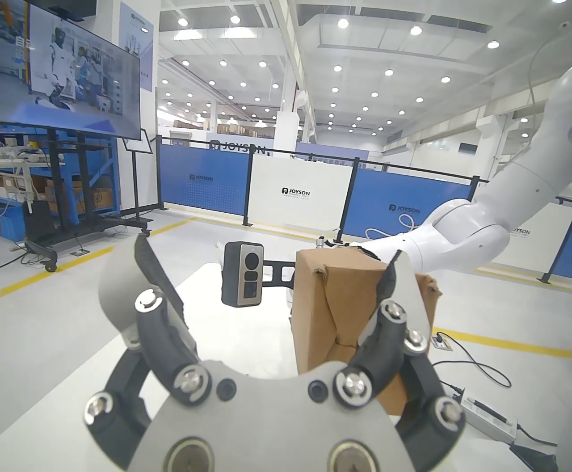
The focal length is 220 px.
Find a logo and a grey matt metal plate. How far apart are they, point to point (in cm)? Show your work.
Logo: pixel (392, 207), depth ~ 272.6 cm
Grey matt metal plate: pixel (271, 427), depth ~ 5.1 cm
Offset across the image ~ 160.8 cm
Depth offset = 272.6 - 5.1 = 267.5 cm
Straight-line distance = sqrt(offset across the image**2 + depth offset**2) = sqrt(160.8**2 + 267.5**2) = 312.1 cm
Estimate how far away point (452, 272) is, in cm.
249.5
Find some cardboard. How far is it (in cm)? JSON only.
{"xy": [334, 282], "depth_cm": 13.1}
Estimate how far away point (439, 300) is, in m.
1.868
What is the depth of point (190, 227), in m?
2.901
